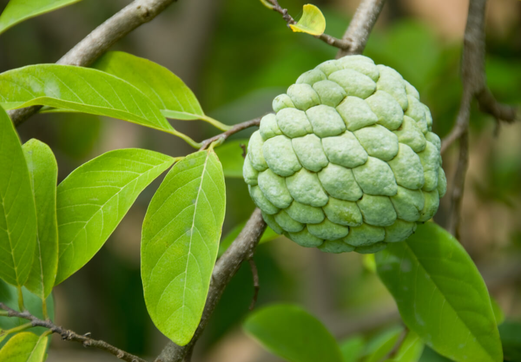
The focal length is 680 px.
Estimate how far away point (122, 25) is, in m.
0.33
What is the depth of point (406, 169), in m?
0.28
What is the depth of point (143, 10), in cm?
32.6
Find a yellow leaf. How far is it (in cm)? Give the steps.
Location: (310, 21)
Opposite edges: (293, 31), (322, 14)
Span in pixels = sqrt((322 - 293)^2 + (31 - 14)^2) = 34 px
Actual span: about 1.4 cm
Distance = focal length * actual span / span in pixels = 680 * 1.4 / 34 = 28.0 cm
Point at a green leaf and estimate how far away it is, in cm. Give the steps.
Location: (182, 244)
Opposite edges: (167, 336), (197, 152)
Span in pixels = sqrt((197 - 167)^2 + (336 - 152)^2) = 186 px
Actual span: about 7.8 cm
Distance = focal length * actual span / span in pixels = 680 * 7.8 / 186 = 28.5 cm
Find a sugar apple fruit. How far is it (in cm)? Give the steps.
Location: (346, 158)
Opposite edges: (265, 218), (422, 103)
Span in pixels = sqrt((422 - 265)^2 + (218 - 103)^2) = 195 px
Actual span: about 8.1 cm
Distance = focal length * actual span / span in pixels = 680 * 8.1 / 195 = 28.2 cm
